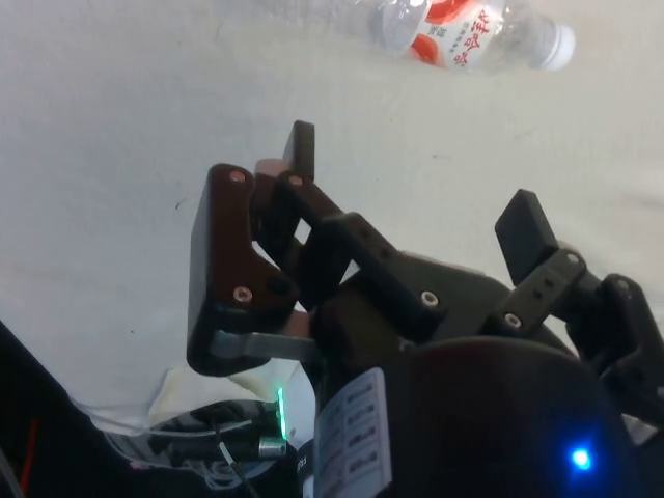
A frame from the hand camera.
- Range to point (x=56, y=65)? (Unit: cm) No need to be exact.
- 44 cm.
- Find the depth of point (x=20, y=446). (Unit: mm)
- 1073 mm.
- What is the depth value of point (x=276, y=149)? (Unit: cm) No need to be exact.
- 52 cm.
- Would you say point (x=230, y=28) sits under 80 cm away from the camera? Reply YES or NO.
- YES.
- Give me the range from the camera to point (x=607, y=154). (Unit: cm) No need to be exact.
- 56 cm.
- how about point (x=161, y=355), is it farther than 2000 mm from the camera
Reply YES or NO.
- NO.
